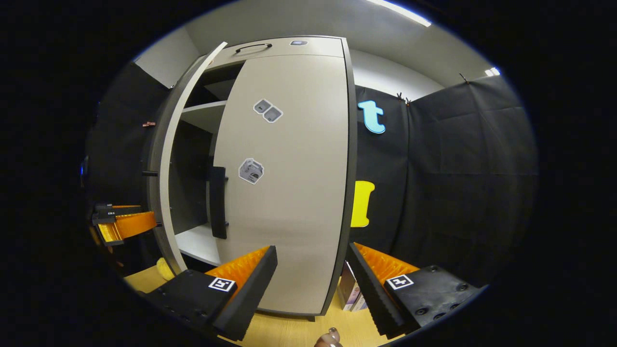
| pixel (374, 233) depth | 0.83 metres. |
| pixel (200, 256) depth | 0.28 metres. |
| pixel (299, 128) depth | 0.25 metres. |
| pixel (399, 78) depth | 0.86 metres. |
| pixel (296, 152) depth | 0.25 metres. |
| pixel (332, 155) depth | 0.25 metres. |
